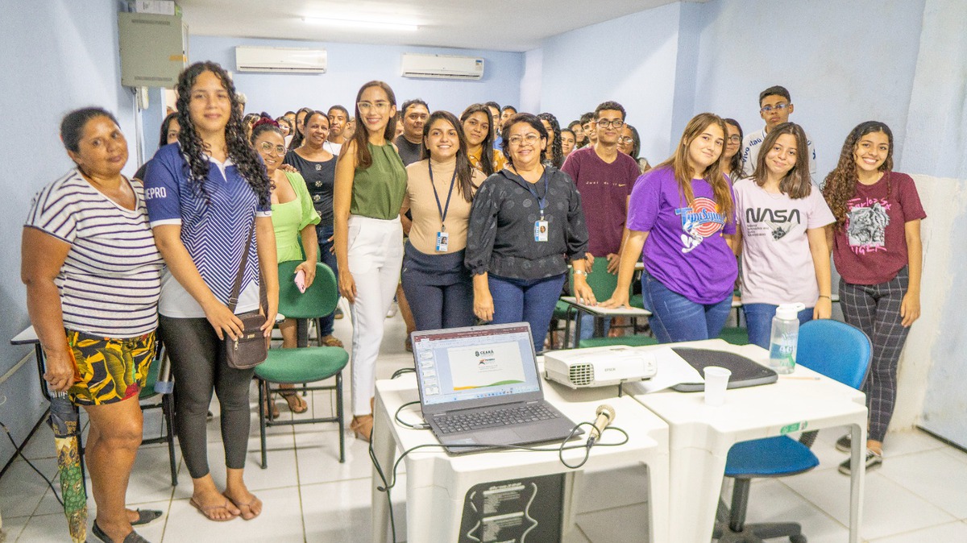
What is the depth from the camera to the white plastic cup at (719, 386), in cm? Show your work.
Edge pixels: (717, 366), (717, 406)
Real size parallel to the image plane: about 11.1 cm
Size in the image = 406 - 366 = 40 px
Focal length: about 650 px
Distance from the camera = focal length * real size / size in the image = 650 * 11.1 / 40 = 180.4 cm
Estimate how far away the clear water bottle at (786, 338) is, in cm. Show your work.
Edge pixels: (790, 303), (779, 374)
Real size parallel to the image plane: about 23.5 cm
Size in the image = sqrt((790 - 779)^2 + (374 - 303)^2) = 72 px
Distance from the camera = focal length * real size / size in the image = 650 * 23.5 / 72 = 212.2 cm
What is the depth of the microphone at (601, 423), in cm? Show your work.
Edge pixels: (603, 404), (591, 446)
Real size parallel to the image plane: about 11.3 cm
Size in the image = sqrt((603 - 591)^2 + (446 - 404)^2) = 44 px
Distance from the camera = focal length * real size / size in the image = 650 * 11.3 / 44 = 166.9 cm
